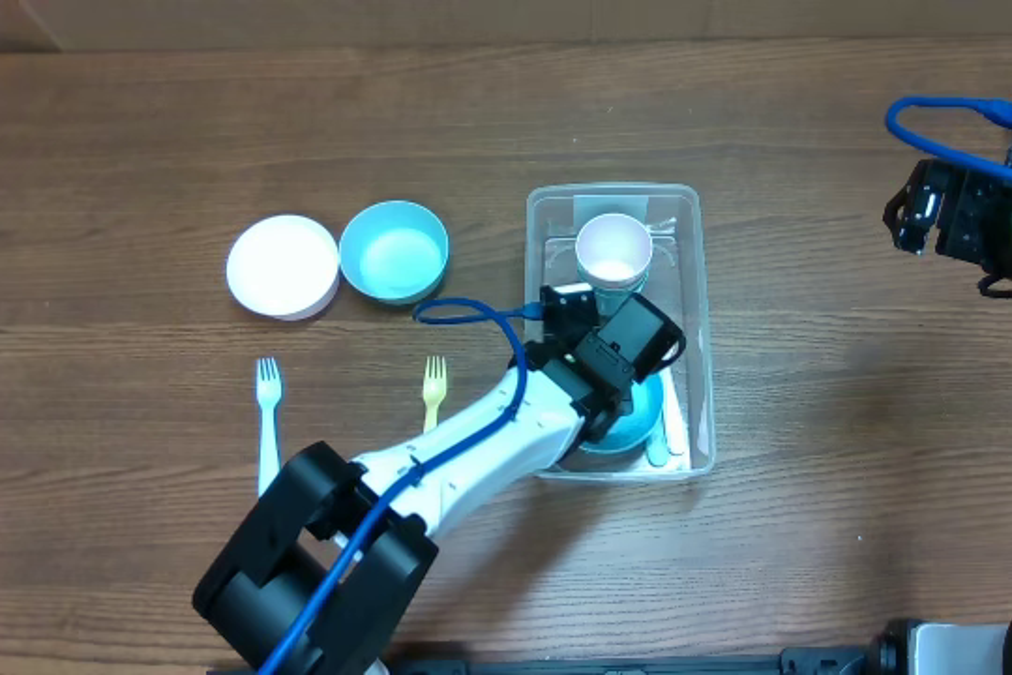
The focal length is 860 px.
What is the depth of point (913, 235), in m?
0.63
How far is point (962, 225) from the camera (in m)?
0.61
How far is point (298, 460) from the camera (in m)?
0.45
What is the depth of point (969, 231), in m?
0.61
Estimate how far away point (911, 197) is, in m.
0.62
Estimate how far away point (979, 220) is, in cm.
61.0
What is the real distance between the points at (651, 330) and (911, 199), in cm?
21.5
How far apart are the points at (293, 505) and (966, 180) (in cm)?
49.1
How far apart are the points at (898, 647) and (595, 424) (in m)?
0.33
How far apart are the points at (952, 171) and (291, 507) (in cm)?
49.9
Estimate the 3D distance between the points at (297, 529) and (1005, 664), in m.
0.41
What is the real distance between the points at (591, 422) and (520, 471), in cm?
7.4
